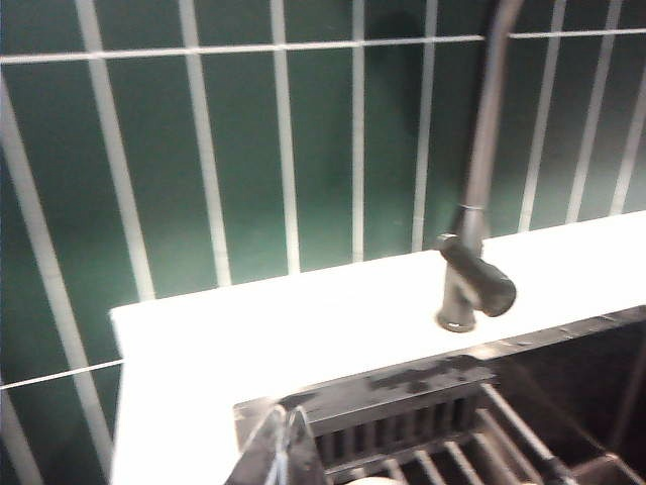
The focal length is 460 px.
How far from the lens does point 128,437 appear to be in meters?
0.385

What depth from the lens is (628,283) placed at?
23.46 inches

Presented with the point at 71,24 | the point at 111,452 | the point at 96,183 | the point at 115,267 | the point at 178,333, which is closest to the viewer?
the point at 71,24

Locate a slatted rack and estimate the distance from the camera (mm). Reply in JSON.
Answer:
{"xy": [435, 445], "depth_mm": 447}

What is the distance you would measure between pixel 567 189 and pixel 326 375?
40.1 cm

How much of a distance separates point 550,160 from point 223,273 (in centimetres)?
41.9

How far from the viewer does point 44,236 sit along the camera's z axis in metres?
0.421

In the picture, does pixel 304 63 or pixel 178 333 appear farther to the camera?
pixel 178 333

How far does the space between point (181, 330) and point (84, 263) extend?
116 mm

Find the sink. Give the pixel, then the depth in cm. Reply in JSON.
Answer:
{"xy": [404, 389], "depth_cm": 41.9}

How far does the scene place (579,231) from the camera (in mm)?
628

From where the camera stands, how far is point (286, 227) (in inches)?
19.47

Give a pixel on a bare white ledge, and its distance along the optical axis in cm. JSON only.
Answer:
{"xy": [303, 323], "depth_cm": 52.5}

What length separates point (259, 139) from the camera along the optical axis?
17.73 inches

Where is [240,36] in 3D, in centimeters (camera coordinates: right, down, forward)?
(-8.1, -18.4, 41.1)

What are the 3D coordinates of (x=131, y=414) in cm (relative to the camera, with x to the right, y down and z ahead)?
(-17.7, 15.2, 40.8)

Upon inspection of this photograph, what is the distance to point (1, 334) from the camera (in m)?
0.440

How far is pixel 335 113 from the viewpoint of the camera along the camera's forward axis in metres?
0.464

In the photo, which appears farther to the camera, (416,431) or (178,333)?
(178,333)

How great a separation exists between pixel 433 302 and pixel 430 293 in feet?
0.061

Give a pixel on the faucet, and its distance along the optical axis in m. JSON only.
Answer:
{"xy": [475, 274], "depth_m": 0.415}
